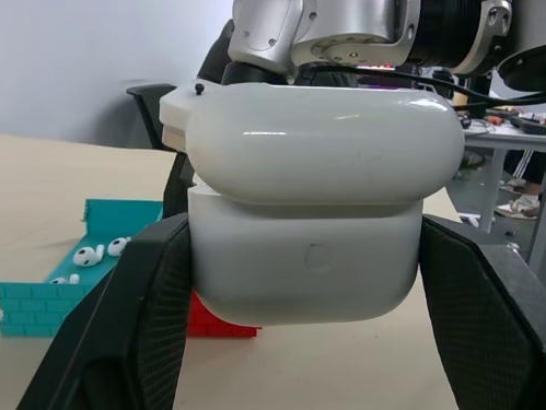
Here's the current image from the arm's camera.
The spot at pixel (252, 362) is how far from the spot at pixel (373, 301) (m)?
0.176
The spot at pixel (336, 261) is how far from the spot at pixel (245, 74) (m)?
0.208
The spot at pixel (442, 331) is how far from the spot at pixel (275, 279) (m)?
0.035
Find the distance between the spot at pixel (199, 234) and the camera. Report lengths in m.
0.087
How far back from the lens is the spot at pixel (252, 362) (m)?
0.247
depth from camera for the spot at pixel (373, 301)
Report lengths in m.
0.089
